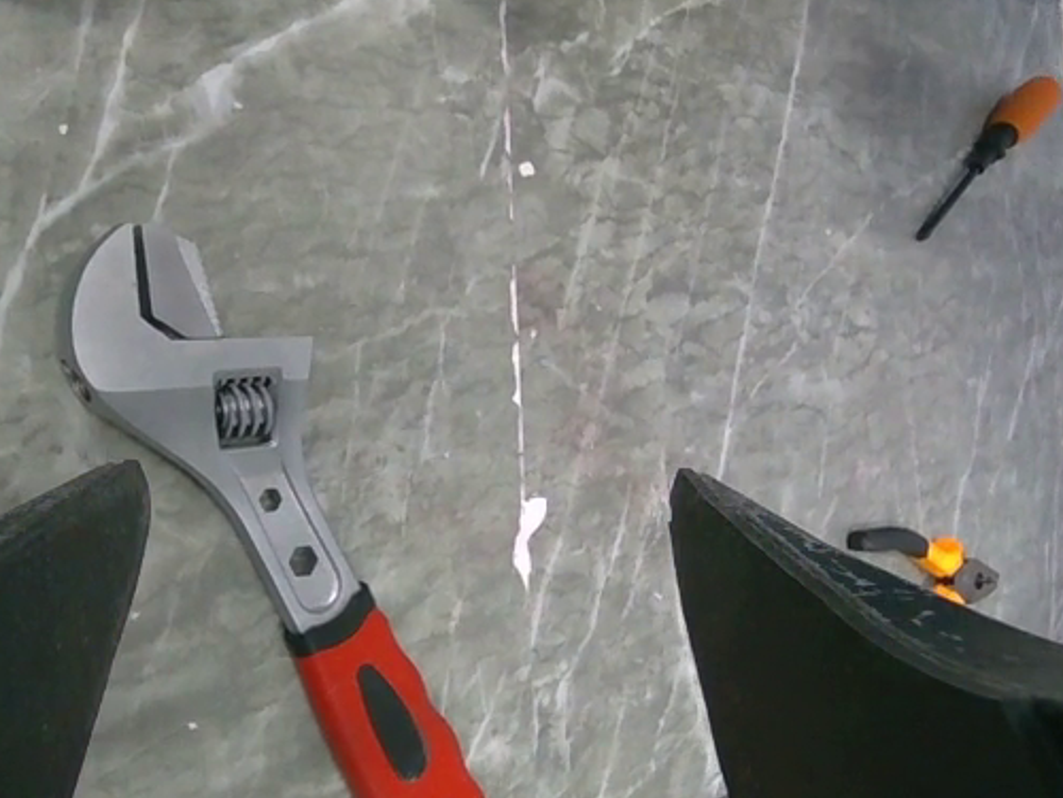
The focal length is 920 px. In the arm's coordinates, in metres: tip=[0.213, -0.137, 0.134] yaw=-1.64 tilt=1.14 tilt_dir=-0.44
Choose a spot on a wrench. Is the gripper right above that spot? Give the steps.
Wrench: pixel (247, 469)
Where the gripper would land: (133, 485)
Offset right in the picture ≈ 0.028 m
Offset up in the picture ≈ 0.005 m
Picture right, in the arm's axes = (cos(yaw), sin(yaw)) = (cos(-1.64), sin(-1.64)) = (-0.069, -0.998)
Picture up, in the arm's axes = (-sin(yaw), cos(yaw)) = (0.998, -0.069)
Move = offset right × picture right + offset up × picture up = 0.028 × (-0.069, -0.998) + 0.005 × (0.998, -0.069) = (0.003, -0.028) m
Target = tip + move = (0.213, -0.137) + (0.003, -0.028) = (0.216, -0.165) m
Distance to move = √(0.003² + (-0.028)²) = 0.028 m
Lined up (within 0.02 m)? 0.028 ≥ 0.02, so no
